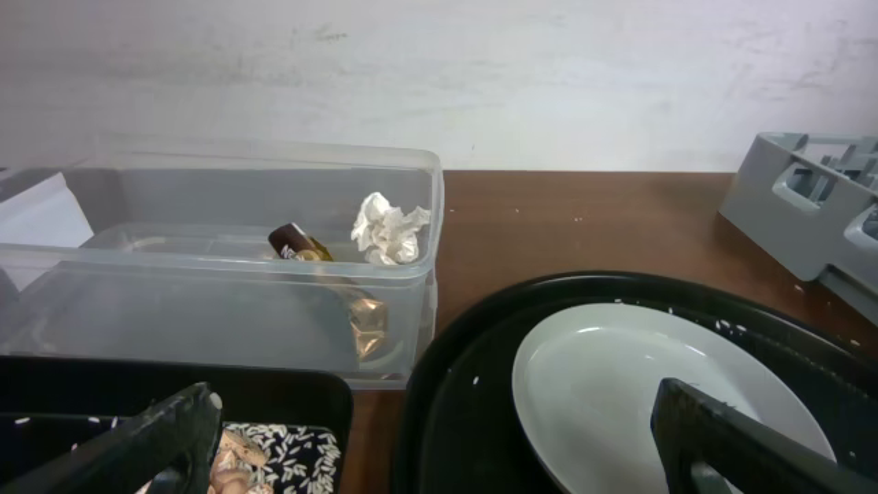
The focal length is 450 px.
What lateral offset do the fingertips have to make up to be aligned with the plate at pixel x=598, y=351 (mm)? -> 122 millimetres to the right
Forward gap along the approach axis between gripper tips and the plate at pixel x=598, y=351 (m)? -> 0.201 metres
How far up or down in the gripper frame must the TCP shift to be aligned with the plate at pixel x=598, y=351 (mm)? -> 150 millimetres down
